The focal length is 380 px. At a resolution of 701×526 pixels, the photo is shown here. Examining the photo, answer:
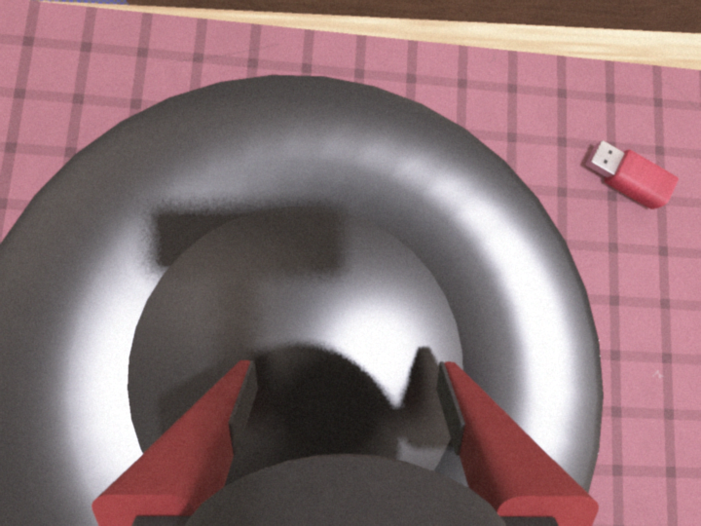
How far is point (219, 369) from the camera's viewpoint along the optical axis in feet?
0.510

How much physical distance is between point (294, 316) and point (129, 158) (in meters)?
0.090

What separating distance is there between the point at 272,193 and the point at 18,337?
0.108 meters

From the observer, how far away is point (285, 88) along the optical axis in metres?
0.156

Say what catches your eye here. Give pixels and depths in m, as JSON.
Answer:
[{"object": "plate", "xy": [286, 278], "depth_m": 0.161}, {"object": "plug", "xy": [633, 174], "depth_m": 0.171}]

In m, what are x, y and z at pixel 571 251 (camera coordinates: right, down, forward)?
(0.102, -0.005, 0.176)

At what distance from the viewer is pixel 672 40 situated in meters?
0.193

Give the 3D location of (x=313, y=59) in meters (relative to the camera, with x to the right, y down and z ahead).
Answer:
(-0.017, -0.094, 0.177)

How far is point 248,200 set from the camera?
0.162m

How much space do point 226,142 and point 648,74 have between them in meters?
0.206

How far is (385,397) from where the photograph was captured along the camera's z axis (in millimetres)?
159

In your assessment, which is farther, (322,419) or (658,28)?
(658,28)

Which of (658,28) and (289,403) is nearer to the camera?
(289,403)

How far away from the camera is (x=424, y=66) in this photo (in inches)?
7.12

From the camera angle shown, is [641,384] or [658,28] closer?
[641,384]

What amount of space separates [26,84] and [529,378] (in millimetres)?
248

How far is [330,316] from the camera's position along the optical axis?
0.528ft

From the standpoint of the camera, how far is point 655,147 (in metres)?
0.184
